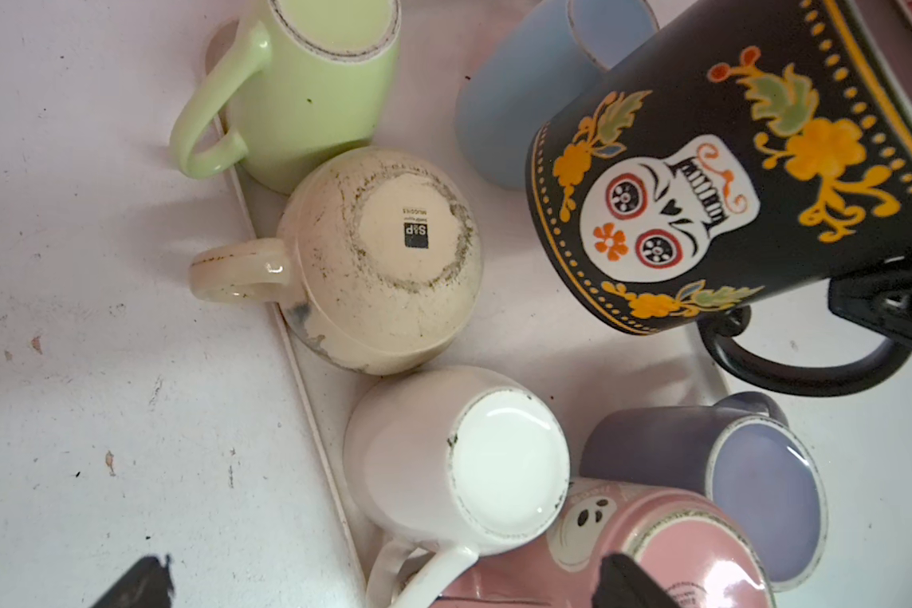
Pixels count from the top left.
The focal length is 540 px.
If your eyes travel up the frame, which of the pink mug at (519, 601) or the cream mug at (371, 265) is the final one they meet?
The cream mug
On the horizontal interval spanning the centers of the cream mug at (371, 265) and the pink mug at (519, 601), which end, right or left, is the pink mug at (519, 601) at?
Right
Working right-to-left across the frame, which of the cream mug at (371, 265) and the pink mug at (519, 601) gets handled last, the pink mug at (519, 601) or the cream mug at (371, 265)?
The cream mug
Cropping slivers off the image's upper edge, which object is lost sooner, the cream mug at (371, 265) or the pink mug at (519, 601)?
The cream mug
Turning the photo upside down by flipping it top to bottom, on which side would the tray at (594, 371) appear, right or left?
Right
